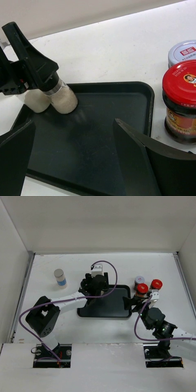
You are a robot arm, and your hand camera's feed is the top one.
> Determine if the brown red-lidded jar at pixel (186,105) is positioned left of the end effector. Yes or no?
No.
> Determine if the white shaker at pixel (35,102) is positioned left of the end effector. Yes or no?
Yes.
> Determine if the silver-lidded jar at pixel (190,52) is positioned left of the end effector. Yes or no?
No.
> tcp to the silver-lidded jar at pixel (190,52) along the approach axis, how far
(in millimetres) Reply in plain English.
Projected onto the approach axis, the distance from the fingertips to the silver-lidded jar at pixel (190,52) comes to 140 millimetres.
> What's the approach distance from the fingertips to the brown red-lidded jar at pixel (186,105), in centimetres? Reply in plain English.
Counting only the direction the gripper points, the brown red-lidded jar at pixel (186,105) is ahead of the jaw tips by 3.1 centimetres.
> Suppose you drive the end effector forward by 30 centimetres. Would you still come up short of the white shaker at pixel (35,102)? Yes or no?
No.
